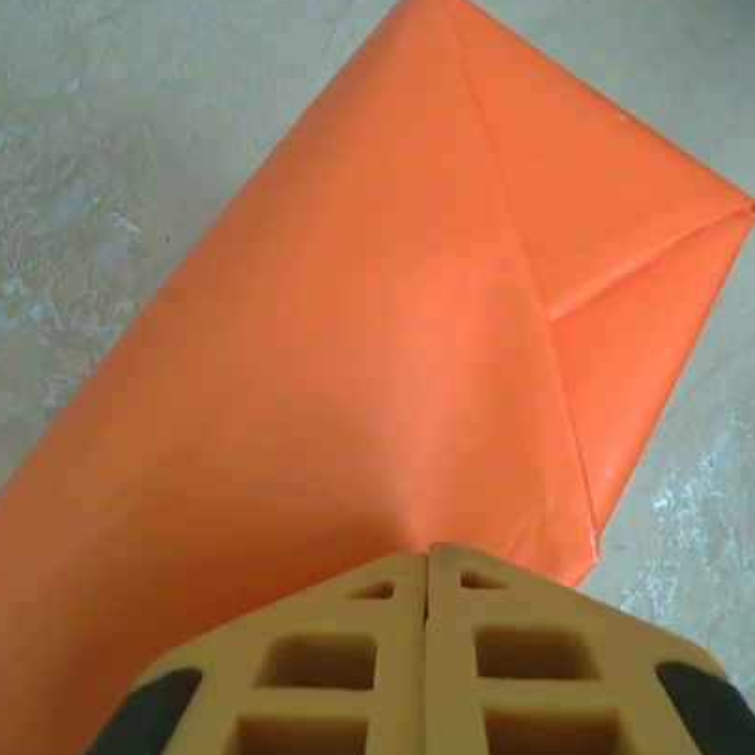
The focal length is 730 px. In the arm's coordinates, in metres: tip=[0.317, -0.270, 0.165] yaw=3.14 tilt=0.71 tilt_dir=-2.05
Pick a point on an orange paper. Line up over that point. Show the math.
Orange paper: pixel (419, 344)
Where the gripper would land: (249, 490)
Error right in the image: about -0.002 m
Error up in the image: about 0.030 m
Image right, in the arm's axes = (cos(yaw), sin(yaw)) = (cos(3.14), sin(3.14)) = (-1.000, 0.002)
Image up, in the arm's axes = (-sin(yaw), cos(yaw)) = (-0.002, -1.000)
Move = error right * image right + error up * image up = -0.002 * (-1.000, 0.002) + 0.030 * (-0.002, -1.000) = (0.002, -0.030) m
New position = tip + move = (0.317, -0.270) + (0.002, -0.030) = (0.319, -0.300) m
Distance to move = sqrt(0.002^2 + (-0.030)^2) = 0.030 m
Lined up before the move (within 0.02 m)? 0.030 >= 0.02, so no
